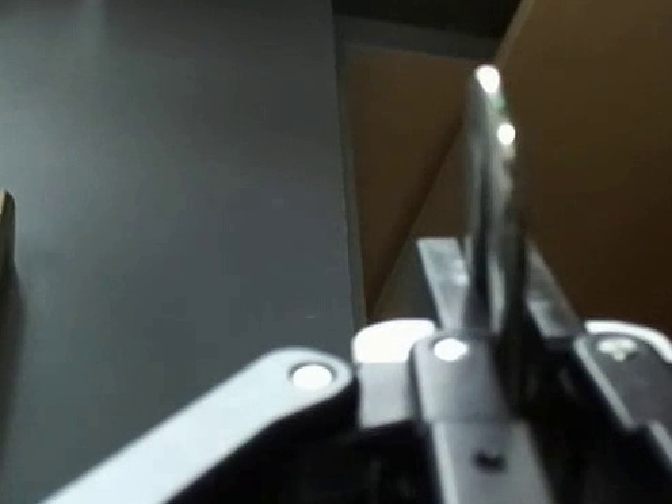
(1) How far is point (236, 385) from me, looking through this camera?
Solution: 11.9 cm.
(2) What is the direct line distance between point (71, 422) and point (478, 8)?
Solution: 27.3 cm.
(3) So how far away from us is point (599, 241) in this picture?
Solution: 52.9 cm.
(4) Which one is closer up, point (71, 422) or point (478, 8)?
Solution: Point (71, 422).
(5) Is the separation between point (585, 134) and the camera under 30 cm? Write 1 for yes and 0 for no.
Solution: 0
